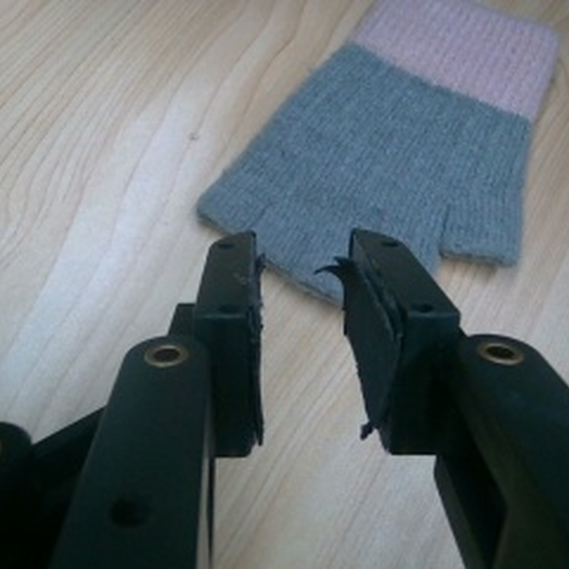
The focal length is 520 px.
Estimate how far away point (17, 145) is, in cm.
20.6
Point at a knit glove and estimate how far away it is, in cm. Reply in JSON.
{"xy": [387, 152], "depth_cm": 21.2}
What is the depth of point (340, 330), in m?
0.18
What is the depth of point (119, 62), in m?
0.22
